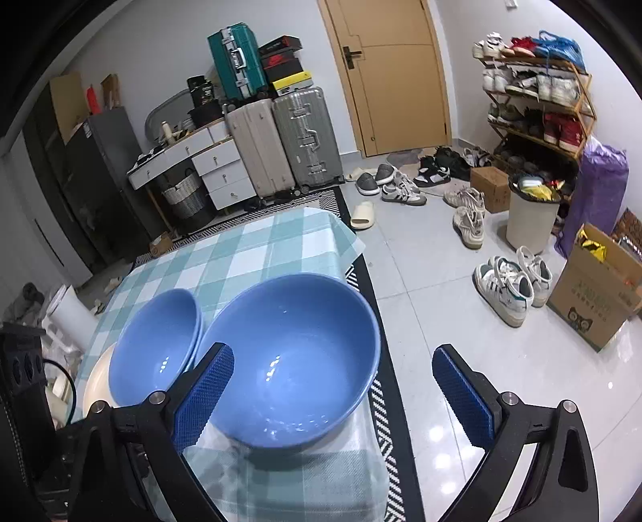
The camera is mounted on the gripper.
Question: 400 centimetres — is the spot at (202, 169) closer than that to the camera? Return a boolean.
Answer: true

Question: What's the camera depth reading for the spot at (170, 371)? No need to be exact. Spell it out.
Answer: twenty-nine centimetres

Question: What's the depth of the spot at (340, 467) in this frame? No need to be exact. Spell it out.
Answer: twenty centimetres

